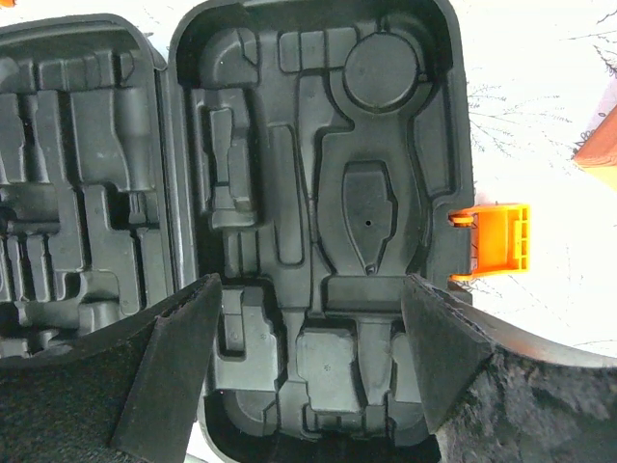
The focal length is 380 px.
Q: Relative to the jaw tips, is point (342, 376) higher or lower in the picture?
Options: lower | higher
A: lower
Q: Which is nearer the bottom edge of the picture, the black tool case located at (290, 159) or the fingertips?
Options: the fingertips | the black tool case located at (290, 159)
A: the fingertips
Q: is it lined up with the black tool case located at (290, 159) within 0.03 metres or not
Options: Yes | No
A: Yes
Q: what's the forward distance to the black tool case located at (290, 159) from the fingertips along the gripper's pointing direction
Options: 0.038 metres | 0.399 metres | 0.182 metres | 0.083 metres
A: 0.083 metres
